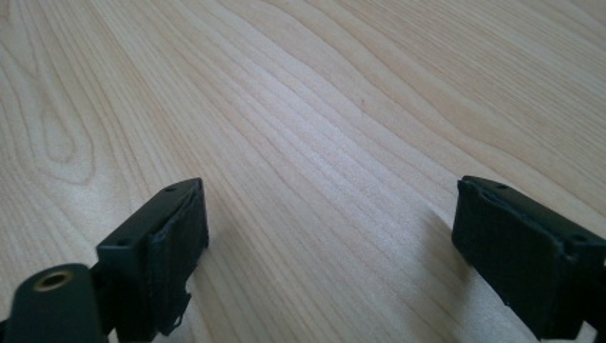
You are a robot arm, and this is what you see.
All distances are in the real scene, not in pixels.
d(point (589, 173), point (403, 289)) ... 86 mm
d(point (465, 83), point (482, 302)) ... 92 mm
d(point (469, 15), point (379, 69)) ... 66 mm
